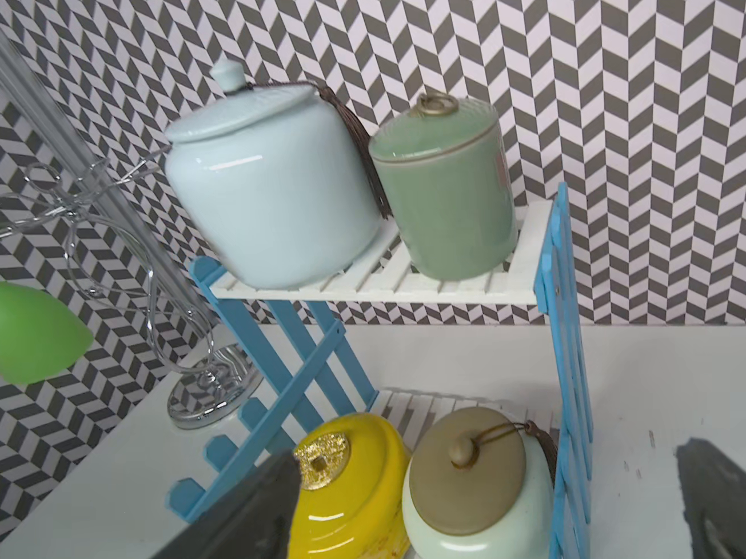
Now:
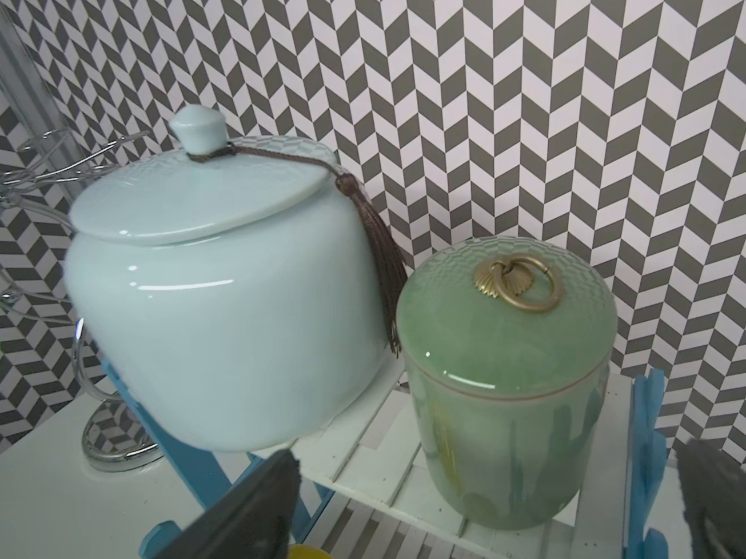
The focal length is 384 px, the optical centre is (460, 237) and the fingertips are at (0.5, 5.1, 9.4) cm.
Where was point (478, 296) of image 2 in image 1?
[412, 119]
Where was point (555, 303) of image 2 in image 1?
[454, 109]
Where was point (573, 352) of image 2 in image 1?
[467, 128]
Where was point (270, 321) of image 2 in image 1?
[291, 182]
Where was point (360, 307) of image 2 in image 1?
[354, 183]
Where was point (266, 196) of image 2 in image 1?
[280, 102]
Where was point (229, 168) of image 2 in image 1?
[250, 96]
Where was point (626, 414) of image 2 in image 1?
[549, 220]
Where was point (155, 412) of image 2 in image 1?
[232, 265]
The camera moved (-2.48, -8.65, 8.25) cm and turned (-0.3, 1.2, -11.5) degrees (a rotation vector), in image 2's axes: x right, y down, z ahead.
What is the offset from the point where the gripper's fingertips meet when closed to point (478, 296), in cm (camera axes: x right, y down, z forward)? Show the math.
Match in image 1: (412, 119)
Lens distortion: small, but non-square pixels can throw off triangulation
Depth ≈ 13.4 cm
Right of the camera ≈ 0.6 cm
Down from the camera ≈ 1.9 cm
From the fingertips = (right, down, depth) - fingertips = (0.6, 1.9, 13.4) - (0.5, 5.1, 9.4) = (0.1, -3.2, 4.0) cm
Would closing now pinch that exact spot? no
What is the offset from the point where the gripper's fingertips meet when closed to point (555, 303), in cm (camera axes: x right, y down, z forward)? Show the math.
Match in image 1: (454, 109)
Lens distortion: small, but non-square pixels can throw off triangulation
Depth ≈ 12.9 cm
Right of the camera = (x - centre x) · depth / focal length = (555 - 460) · 12.9 / 384 = 3.2 cm
Down from the camera = (y - centre y) · depth / focal length = (303 - 237) · 12.9 / 384 = 2.2 cm
From the fingertips = (right, down, depth) - fingertips = (3.2, 2.2, 12.9) - (0.5, 5.1, 9.4) = (2.7, -2.9, 3.5) cm
Would closing now pinch that exact spot? no
